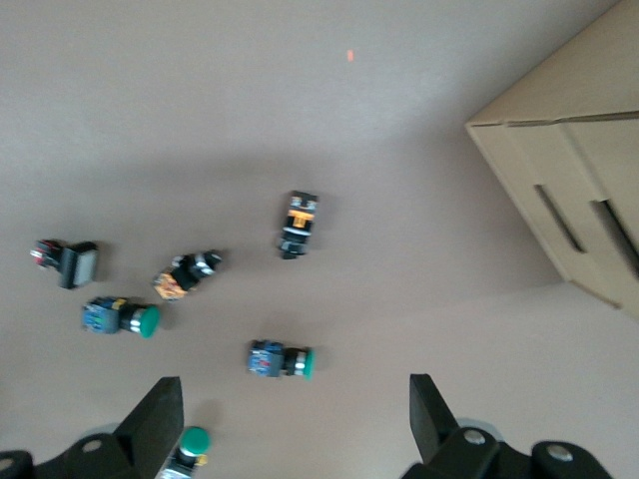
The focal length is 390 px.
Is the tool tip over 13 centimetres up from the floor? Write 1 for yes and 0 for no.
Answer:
1.
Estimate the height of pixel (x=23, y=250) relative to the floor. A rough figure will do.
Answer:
0 centimetres.
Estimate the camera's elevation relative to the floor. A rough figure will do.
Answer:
44 centimetres.
